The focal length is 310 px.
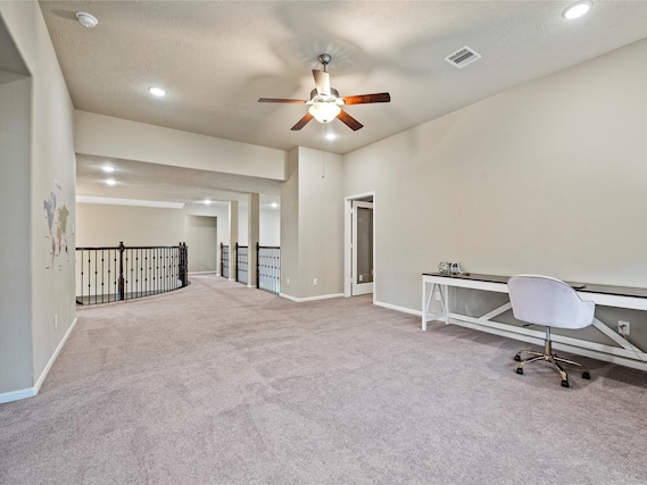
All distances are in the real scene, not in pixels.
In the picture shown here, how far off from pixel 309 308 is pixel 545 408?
12.4ft

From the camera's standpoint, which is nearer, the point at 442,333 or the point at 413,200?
the point at 442,333

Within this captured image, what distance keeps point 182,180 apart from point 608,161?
22.9 feet

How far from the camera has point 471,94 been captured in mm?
3889

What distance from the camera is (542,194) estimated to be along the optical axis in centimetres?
347

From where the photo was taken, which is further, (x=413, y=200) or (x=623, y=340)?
(x=413, y=200)

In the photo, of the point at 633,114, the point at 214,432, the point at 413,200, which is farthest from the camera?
the point at 413,200

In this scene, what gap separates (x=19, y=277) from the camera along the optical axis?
2465mm

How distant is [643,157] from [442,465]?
3.31 m

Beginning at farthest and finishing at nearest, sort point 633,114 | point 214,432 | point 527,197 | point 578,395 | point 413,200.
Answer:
1. point 413,200
2. point 527,197
3. point 633,114
4. point 578,395
5. point 214,432

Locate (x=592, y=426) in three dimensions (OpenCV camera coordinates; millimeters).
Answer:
(1743, 1189, 1923)

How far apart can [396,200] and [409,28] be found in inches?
116

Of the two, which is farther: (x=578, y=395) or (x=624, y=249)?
(x=624, y=249)

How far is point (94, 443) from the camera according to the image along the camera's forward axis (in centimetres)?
189

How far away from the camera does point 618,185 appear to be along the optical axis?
293cm

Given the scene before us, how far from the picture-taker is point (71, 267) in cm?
436

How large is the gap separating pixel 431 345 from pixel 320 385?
1.58 meters

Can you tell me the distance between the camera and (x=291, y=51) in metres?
3.09

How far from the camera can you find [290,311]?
5.25 metres

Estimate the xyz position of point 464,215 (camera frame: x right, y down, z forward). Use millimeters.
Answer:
(2006, -387, 4292)

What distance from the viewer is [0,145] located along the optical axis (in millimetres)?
2406

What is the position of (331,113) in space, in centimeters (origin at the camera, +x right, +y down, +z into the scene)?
(9, -133, 317)

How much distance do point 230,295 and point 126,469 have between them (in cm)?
543
